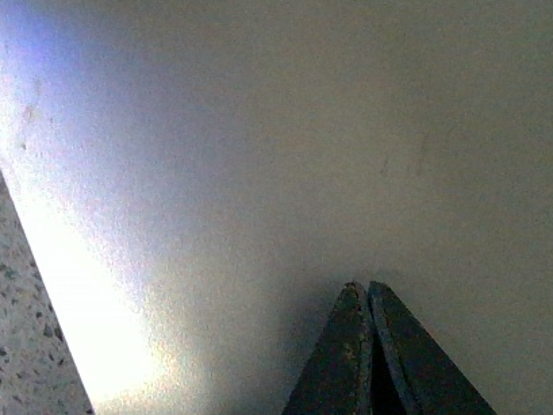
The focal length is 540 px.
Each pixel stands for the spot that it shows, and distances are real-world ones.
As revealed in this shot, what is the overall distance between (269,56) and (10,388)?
0.08m

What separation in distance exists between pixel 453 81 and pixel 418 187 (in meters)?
0.02

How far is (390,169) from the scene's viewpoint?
0.348 feet

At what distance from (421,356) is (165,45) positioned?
69 millimetres

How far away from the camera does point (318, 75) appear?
10.4 centimetres

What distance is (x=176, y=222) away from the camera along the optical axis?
9.9cm

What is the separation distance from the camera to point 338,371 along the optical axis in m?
0.07

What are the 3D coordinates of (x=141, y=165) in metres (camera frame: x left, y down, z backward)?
(0.024, -0.008, -0.098)

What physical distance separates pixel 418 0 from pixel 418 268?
0.06m

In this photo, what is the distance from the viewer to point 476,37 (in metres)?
0.11

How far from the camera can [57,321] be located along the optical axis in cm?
10.1

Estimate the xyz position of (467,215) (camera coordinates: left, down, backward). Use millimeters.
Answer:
(-39, 2, -108)

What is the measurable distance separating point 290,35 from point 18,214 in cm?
6.0

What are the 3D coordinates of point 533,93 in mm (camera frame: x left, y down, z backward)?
(-55, -24, -111)

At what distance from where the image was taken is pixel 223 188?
100mm

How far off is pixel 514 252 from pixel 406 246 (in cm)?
2.4

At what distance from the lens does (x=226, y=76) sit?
0.10m

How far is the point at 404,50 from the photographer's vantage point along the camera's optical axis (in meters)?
0.11
